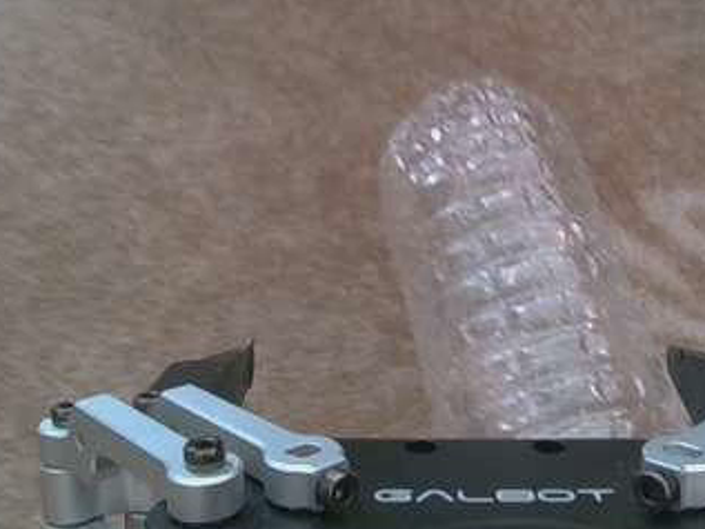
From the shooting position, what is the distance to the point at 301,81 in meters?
0.322

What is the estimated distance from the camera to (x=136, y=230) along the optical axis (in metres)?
0.278

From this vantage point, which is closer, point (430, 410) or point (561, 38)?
point (430, 410)

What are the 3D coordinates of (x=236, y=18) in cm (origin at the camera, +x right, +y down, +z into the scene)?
(-4.5, -9.7, 33.8)

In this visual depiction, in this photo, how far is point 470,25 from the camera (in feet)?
1.130

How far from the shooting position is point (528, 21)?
13.72 inches

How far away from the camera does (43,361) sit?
0.828 ft

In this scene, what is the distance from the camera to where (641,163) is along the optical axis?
1.016 feet

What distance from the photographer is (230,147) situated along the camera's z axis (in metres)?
0.301

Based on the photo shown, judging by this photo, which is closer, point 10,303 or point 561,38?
point 10,303

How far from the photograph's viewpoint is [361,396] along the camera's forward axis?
25.2cm

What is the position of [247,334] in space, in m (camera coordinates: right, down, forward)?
(-0.030, 0.020, 0.260)

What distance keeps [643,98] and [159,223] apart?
0.618 feet

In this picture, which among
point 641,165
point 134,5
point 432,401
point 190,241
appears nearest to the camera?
point 432,401

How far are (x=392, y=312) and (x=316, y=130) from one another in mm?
78

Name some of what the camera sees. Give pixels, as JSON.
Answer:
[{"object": "crushed clear plastic bottle", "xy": [501, 285]}]

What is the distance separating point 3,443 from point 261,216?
98 millimetres

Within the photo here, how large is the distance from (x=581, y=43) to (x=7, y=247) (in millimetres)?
226
